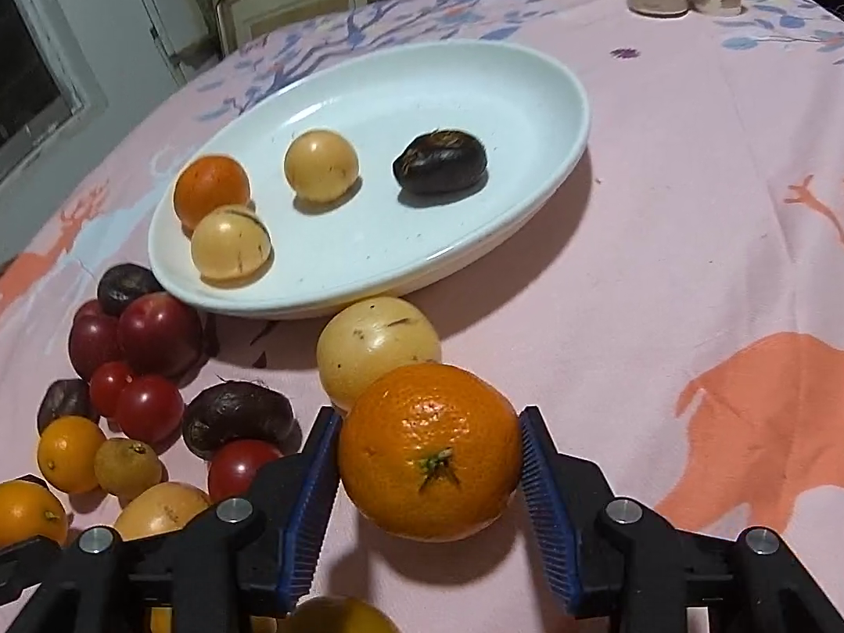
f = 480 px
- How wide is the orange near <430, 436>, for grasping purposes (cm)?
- Around 4.3 cm
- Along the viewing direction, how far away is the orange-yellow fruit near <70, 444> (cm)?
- Around 15.1 cm
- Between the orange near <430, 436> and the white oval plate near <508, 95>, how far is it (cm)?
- Around 24.6 cm
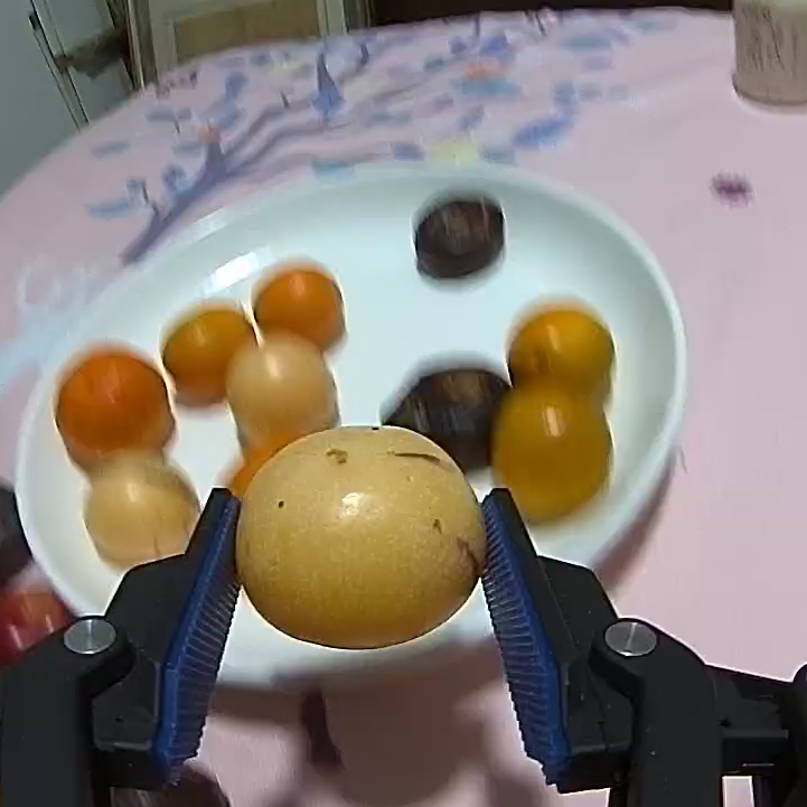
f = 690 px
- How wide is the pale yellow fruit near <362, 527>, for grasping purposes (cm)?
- Around 3.9 cm
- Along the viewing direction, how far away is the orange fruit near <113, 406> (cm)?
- Around 24.5 cm
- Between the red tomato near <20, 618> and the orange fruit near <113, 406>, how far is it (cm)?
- Around 8.9 cm
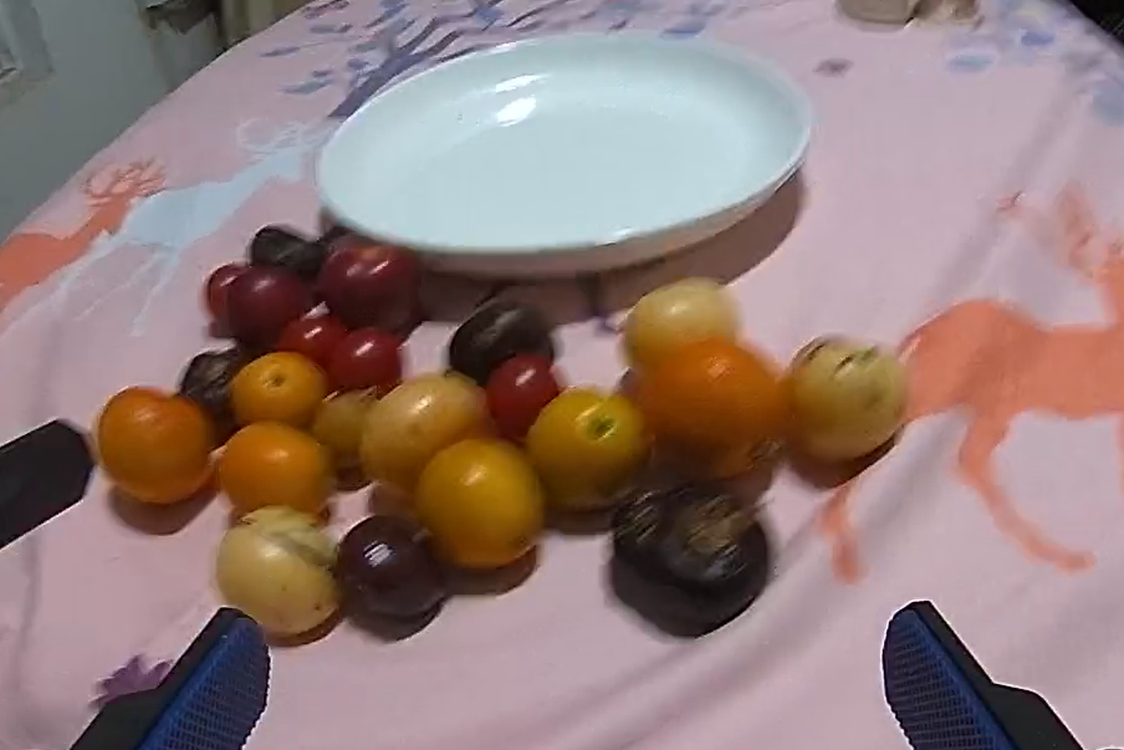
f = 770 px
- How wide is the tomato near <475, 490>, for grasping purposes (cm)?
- Around 3.7 cm
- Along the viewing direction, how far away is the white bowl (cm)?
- Around 41.0 cm
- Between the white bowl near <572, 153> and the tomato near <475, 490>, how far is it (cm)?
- Around 25.5 cm
